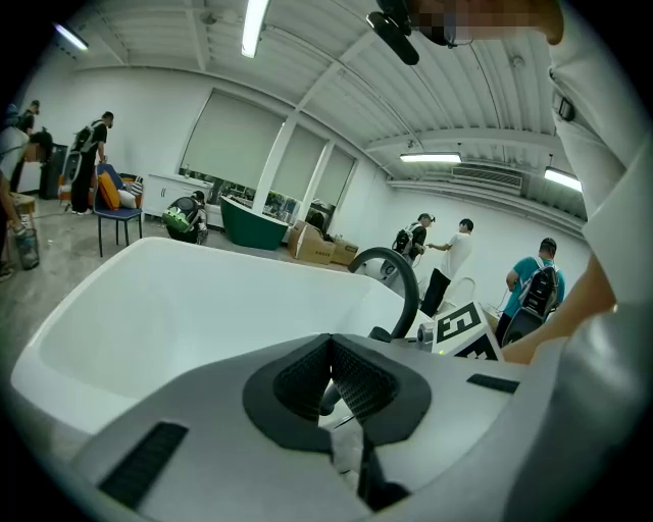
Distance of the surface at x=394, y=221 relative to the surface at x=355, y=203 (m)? about 1.17 meters
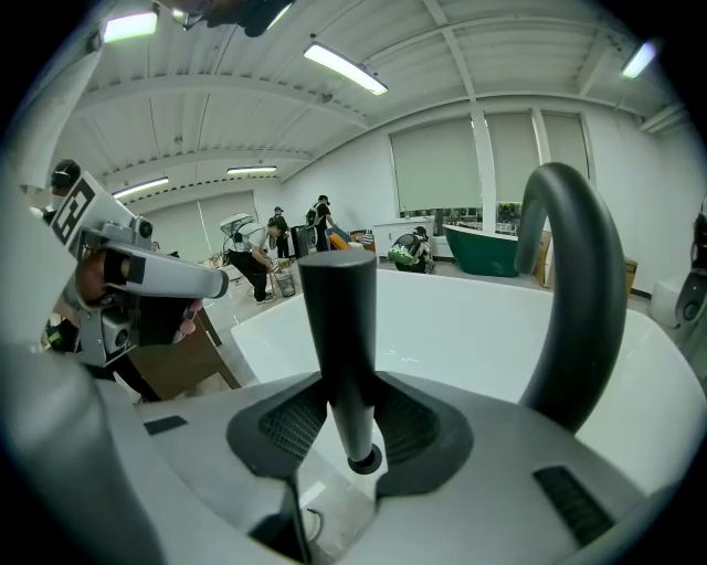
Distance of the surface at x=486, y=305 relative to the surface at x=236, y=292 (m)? about 3.62 meters
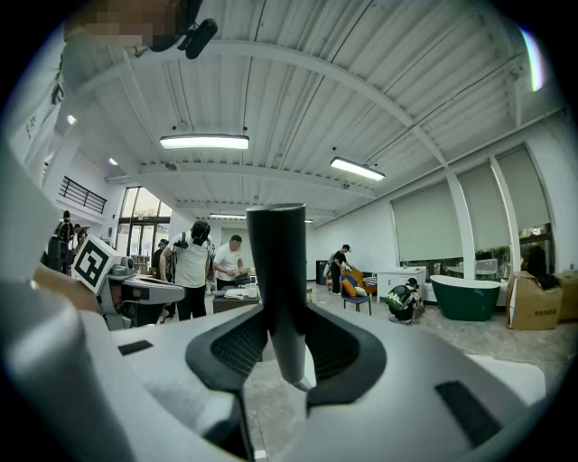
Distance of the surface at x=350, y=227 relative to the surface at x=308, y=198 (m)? about 1.84 meters
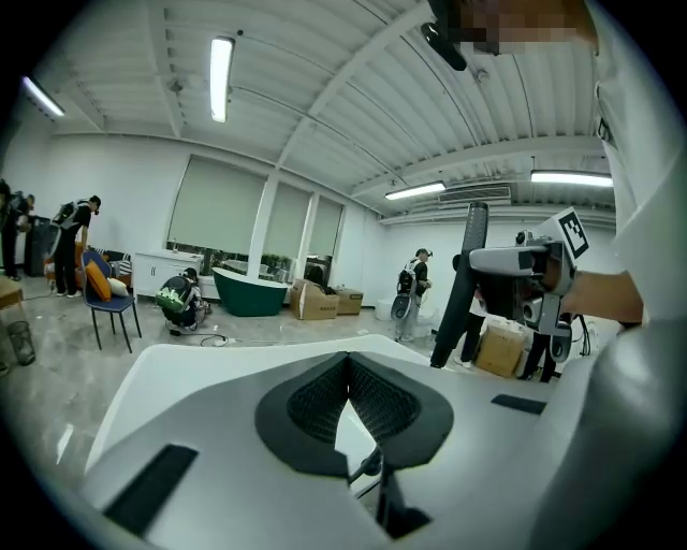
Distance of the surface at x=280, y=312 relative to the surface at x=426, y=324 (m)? about 2.70 meters
